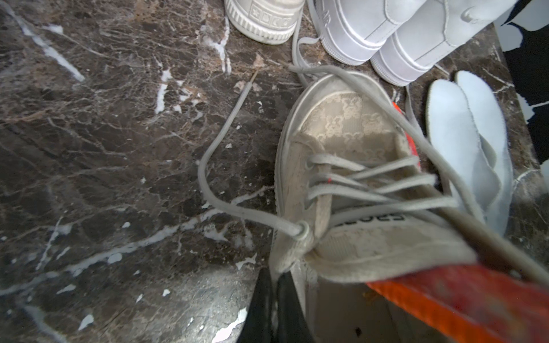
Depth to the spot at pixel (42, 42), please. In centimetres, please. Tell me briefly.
Close to 14.0 centimetres.
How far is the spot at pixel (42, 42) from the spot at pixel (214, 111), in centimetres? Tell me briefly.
About 12.7 centimetres apart.
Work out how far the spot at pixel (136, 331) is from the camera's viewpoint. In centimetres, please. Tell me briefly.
12.9 centimetres or so.
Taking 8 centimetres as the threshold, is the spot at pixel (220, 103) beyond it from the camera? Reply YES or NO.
YES
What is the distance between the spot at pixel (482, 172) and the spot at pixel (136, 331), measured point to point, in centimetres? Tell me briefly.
I'd say 41.3 centimetres.
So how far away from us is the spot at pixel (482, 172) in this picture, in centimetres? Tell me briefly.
Maybe 26.2 centimetres.
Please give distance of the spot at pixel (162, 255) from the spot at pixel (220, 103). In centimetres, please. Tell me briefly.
About 12.6 centimetres apart.
